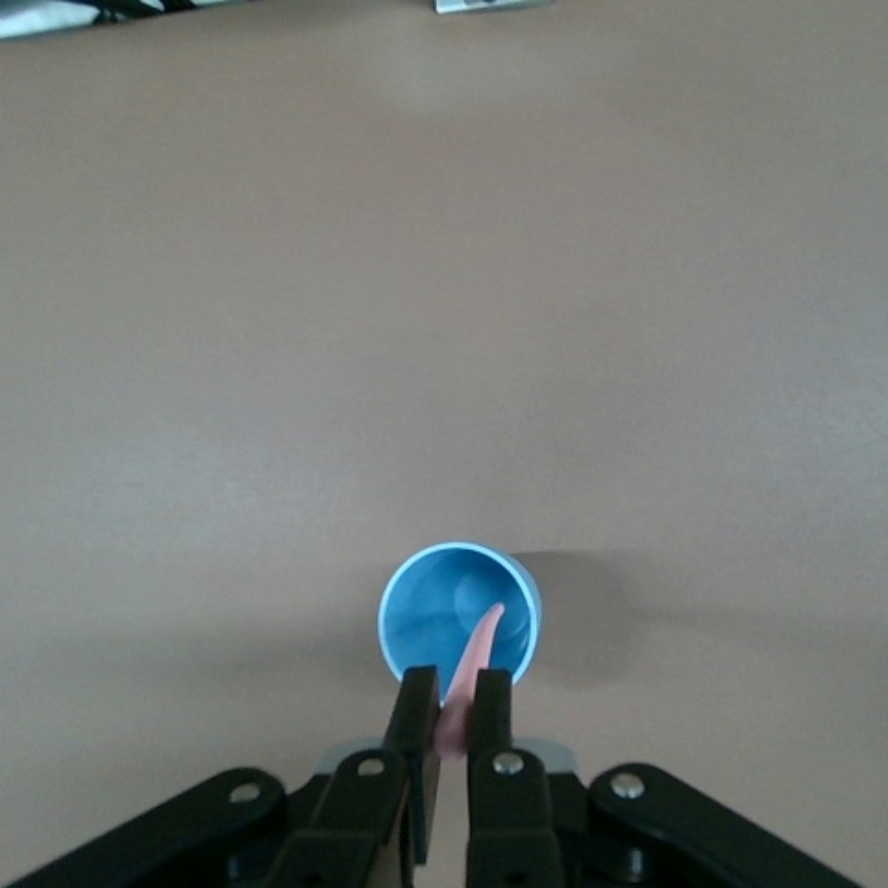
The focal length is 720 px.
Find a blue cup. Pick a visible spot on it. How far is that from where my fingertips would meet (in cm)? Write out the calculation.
Where the fingertips would meet: pixel (457, 707), depth ≈ 16.4 cm
Blue cup: pixel (439, 592), depth ≈ 41.4 cm
Ahead = object depth − fingertip depth = 41.4 − 16.4 = 25.0 cm
Right of the fingertips ≈ -2.7 cm
Down from the fingertips ≈ 2.5 cm
Total distance = √(ahead² + right² + down²) = √(25.0² + (-2.7)² + 2.5²) = 25.3 cm
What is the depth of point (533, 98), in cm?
46.1
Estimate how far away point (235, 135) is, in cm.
49.4
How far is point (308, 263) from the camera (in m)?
0.48
